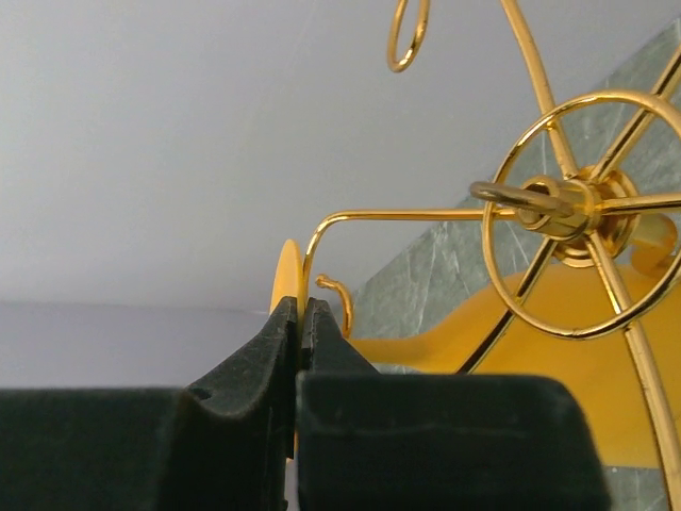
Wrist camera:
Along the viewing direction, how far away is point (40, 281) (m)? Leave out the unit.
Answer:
0.74
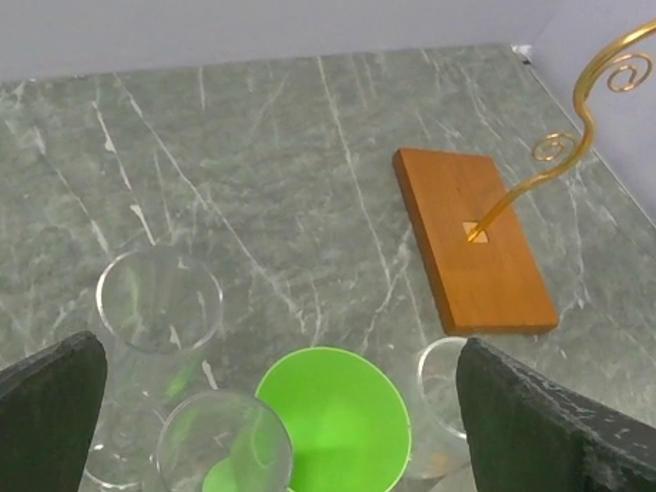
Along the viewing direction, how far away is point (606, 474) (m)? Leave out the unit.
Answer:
0.08
